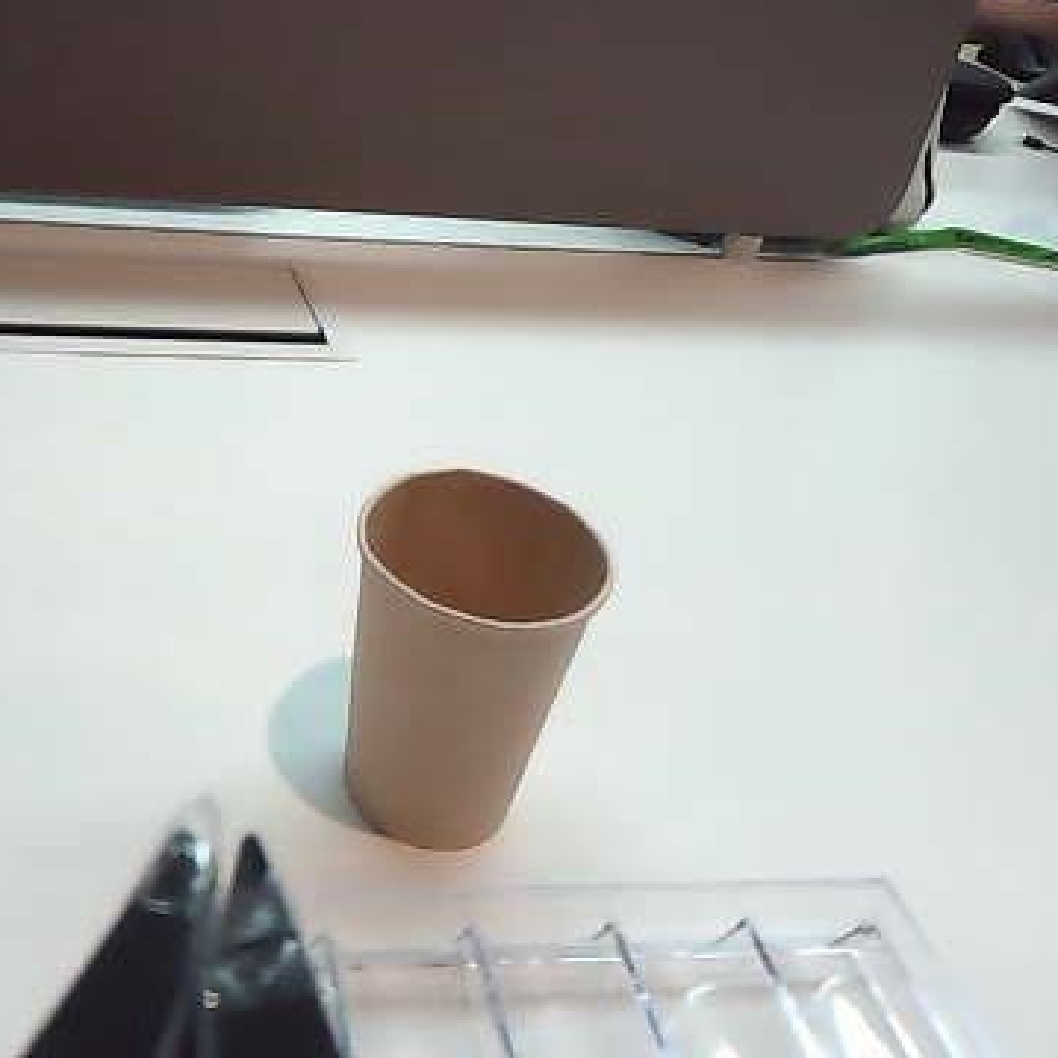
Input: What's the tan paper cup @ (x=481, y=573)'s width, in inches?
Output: 2.3 in
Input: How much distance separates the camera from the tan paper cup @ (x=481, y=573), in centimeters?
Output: 41.8 cm
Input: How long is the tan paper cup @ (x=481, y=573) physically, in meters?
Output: 0.109 m
